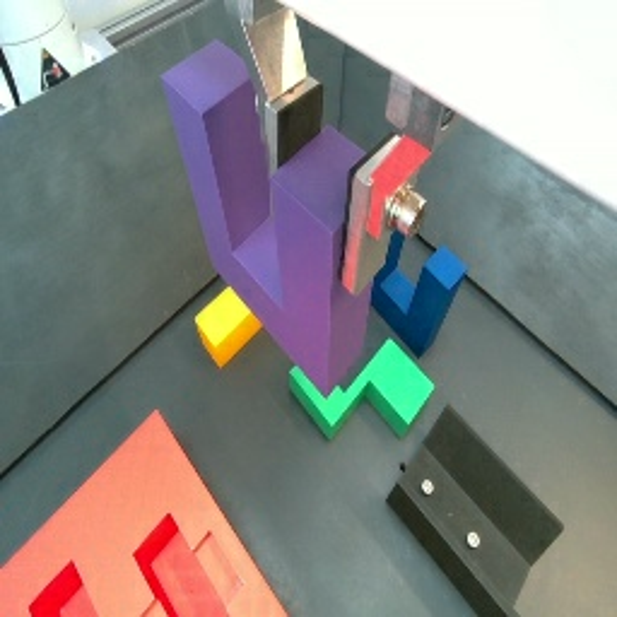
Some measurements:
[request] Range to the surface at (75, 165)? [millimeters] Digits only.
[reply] 371
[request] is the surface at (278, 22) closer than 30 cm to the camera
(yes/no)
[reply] Yes.
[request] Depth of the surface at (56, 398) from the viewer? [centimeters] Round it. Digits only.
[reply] 38
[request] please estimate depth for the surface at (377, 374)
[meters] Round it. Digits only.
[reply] 0.38
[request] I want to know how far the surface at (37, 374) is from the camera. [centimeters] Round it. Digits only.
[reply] 37
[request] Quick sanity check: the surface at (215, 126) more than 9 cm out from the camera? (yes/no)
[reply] Yes.
